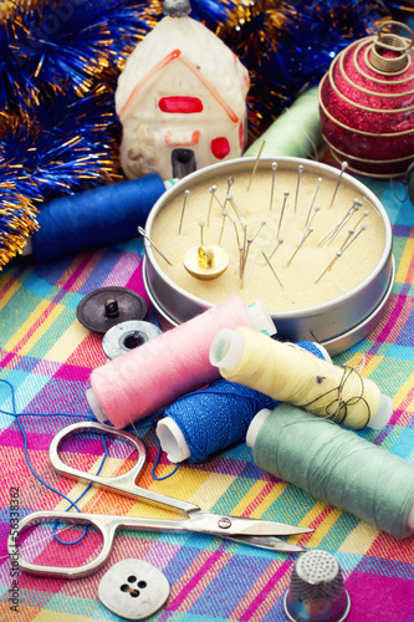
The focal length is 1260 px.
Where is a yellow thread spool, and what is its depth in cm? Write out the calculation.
Location: (300, 378)
Edge pixels: (211, 343), (391, 414)
Size in pixels = √((391 − 211)² + (414 − 343)²) = 193 px
True size ≈ 6.0 cm
Distance from the camera = focal length × true size / size in pixels = 1260 × 6.0 / 193 = 39.2 cm
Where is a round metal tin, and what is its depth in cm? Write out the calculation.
Location: (300, 321)
Edge pixels: (146, 241), (387, 299)
Size in pixels = √((387 − 146)² + (299 − 241)²) = 248 px
True size ≈ 8.4 cm
Distance from the camera = focal length × true size / size in pixels = 1260 × 8.4 / 248 = 42.7 cm
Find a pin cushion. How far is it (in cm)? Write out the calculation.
Location: (276, 246)
Edge pixels: (147, 227), (393, 266)
Size in pixels = √((393 − 147)² + (266 − 227)²) = 249 px
True size ≈ 8.9 cm
Distance from the camera = focal length × true size / size in pixels = 1260 × 8.9 / 249 = 45.0 cm
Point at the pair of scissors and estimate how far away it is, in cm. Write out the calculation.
Location: (134, 492)
Edge pixels: (25, 516), (311, 531)
Size in pixels = √((311 − 25)² + (531 − 516)²) = 286 px
True size ≈ 8.6 cm
Distance from the camera = focal length × true size / size in pixels = 1260 × 8.6 / 286 = 37.9 cm
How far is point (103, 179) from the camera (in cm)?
47.9
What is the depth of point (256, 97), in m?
0.515
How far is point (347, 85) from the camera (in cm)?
47.2
